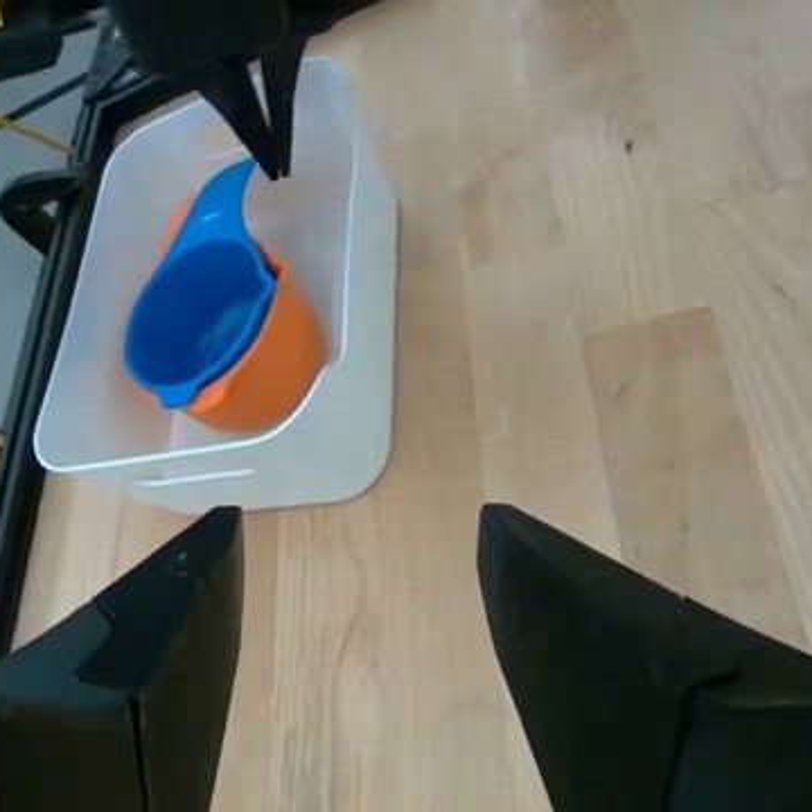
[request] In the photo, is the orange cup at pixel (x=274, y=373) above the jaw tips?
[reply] yes
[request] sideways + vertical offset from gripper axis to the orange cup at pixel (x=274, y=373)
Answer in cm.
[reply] left: 2.3 cm, down: 3.7 cm
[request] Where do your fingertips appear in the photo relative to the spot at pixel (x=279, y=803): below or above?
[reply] above
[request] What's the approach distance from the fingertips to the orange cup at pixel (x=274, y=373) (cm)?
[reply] 20.8 cm
